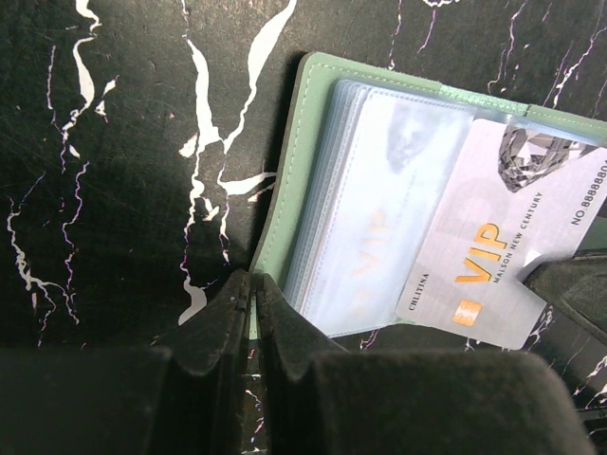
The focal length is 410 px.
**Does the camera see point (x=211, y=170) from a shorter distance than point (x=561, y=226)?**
Yes.

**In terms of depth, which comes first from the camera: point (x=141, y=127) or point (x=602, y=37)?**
point (x=141, y=127)

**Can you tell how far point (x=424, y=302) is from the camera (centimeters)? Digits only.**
17.4

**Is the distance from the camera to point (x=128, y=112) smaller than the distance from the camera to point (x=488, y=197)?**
Yes.

